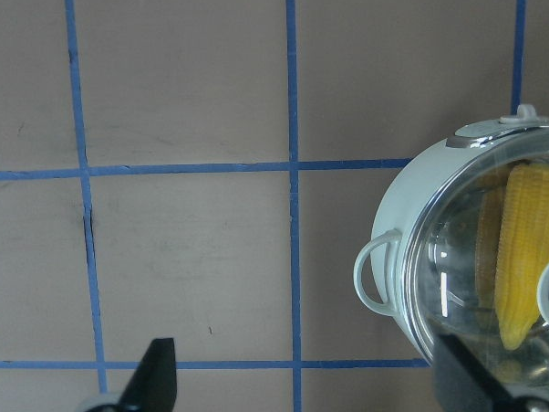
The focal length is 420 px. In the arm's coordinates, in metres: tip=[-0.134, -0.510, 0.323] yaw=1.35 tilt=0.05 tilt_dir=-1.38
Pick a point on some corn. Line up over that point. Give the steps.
Corn: pixel (527, 242)
Spot straight below the gripper: (292, 208)
Error right in the image ≈ 0.211 m
Error up in the image ≈ -0.017 m
Image right, in the arm's axes = (cos(yaw), sin(yaw)) = (cos(1.35), sin(1.35)) = (0.219, 0.976)
Image up, in the arm's axes = (-sin(yaw), cos(yaw)) = (-0.976, 0.219)
Move = error right · image right + error up · image up = 0.211 · (0.219, 0.976) + (-0.017) · (-0.976, 0.219) = (0.063, 0.202) m
Goal = tip + move = (-0.134, -0.510) + (0.063, 0.202) = (-0.071, -0.308) m
Distance to move = √(0.063² + 0.202²) = 0.212 m
Already lined up (within 0.02 m)? 0.212 ≥ 0.02, so no
